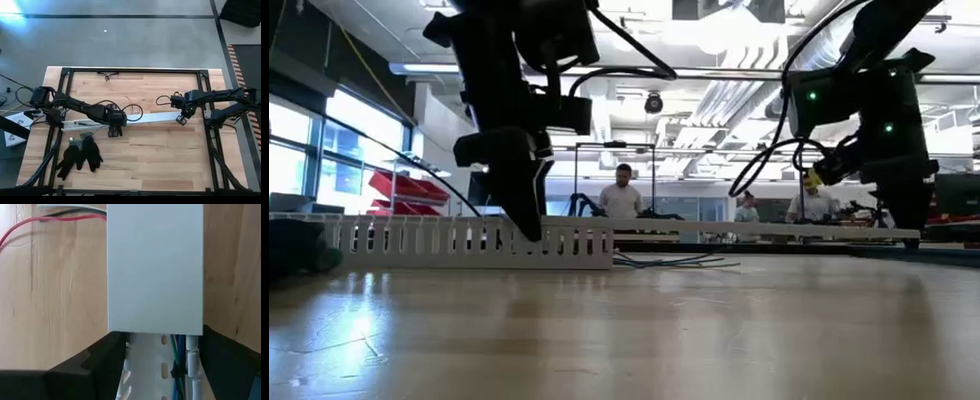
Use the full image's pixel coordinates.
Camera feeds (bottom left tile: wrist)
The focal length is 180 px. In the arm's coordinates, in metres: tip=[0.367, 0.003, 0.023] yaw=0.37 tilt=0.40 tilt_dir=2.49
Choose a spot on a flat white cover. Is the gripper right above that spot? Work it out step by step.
Flat white cover: at (154, 268)
Spot straight below the gripper: (160, 334)
Error right in the image ≈ 0.001 m
Error up in the image ≈ 0.037 m
Image right, in the arm's axes = (cos(yaw), sin(yaw)) = (cos(0.37), sin(0.37)) = (0.932, 0.362)
Image up, in the arm's axes = (-sin(yaw), cos(yaw)) = (-0.362, 0.932)
Move = error right × image right + error up × image up = 0.001 × (0.932, 0.362) + 0.037 × (-0.362, 0.932) = (-0.012, 0.035) m
Target = tip + move = (0.367, 0.003) + (-0.012, 0.035) = (0.355, 0.038) m
Distance to move = √((-0.012)² + 0.035²) = 0.037 m
Lined up (within 0.02 m)? 0.037 ≥ 0.02, so no
